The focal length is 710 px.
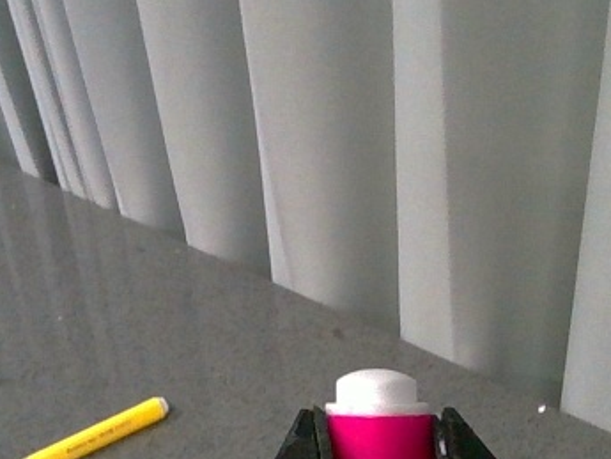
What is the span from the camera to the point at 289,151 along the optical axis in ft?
1.87

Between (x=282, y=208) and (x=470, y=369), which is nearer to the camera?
(x=470, y=369)

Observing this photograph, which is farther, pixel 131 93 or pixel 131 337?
pixel 131 93

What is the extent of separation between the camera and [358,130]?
1.779ft

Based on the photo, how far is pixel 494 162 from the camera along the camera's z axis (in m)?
0.47

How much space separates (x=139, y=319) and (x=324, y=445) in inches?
22.40

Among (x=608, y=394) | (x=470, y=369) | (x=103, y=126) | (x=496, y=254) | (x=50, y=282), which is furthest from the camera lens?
(x=103, y=126)

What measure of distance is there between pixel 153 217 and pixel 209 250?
122 mm

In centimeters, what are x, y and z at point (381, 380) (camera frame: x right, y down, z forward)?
(1.0, 2.0, 9.5)

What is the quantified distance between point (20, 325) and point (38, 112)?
43.9cm

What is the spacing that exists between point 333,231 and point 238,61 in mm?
167

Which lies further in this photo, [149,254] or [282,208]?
[149,254]

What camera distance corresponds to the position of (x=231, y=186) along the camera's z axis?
0.68 metres

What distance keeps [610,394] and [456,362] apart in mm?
126

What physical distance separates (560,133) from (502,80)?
0.168 feet

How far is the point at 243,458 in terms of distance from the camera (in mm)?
457

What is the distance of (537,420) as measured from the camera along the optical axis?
0.47 m

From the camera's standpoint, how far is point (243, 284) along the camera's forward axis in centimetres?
67.9

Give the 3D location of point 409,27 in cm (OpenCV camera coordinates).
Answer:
(6.4, -12.3, 44.0)

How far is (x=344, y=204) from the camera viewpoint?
57.6 centimetres

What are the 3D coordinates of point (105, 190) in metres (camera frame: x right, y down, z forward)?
(-0.247, -0.047, 0.872)

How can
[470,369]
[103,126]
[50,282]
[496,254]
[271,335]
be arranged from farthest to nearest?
[103,126], [50,282], [271,335], [470,369], [496,254]

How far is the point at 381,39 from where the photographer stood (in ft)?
1.66
